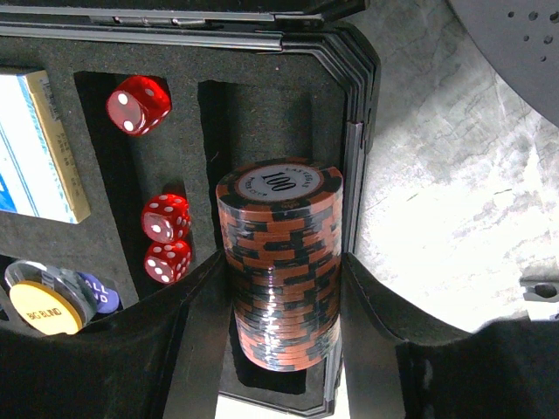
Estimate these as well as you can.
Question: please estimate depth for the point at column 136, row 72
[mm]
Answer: 135mm

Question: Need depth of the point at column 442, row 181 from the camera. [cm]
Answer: 17.5cm

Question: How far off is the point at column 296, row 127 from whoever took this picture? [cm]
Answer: 15.2cm

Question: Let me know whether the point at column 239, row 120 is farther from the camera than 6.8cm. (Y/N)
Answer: Y

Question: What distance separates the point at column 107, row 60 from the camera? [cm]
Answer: 13.6cm

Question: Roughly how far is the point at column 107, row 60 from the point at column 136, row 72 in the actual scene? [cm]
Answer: 1.1cm

